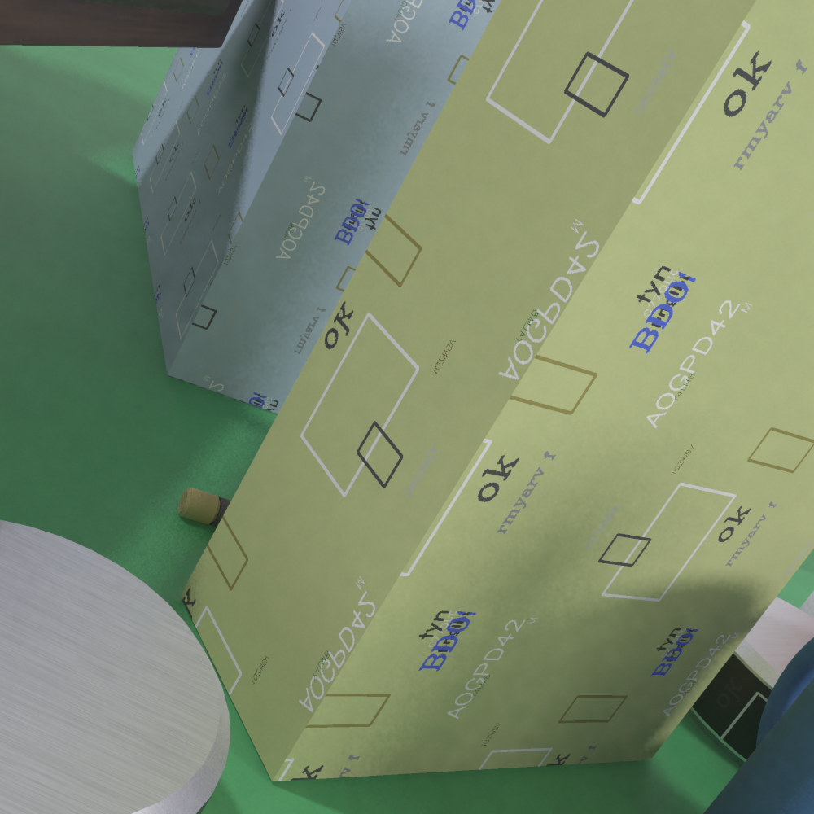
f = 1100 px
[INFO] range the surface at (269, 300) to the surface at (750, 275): 21.4 centimeters.
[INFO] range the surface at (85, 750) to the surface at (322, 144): 25.0 centimeters.
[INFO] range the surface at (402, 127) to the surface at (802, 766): 24.2 centimeters.
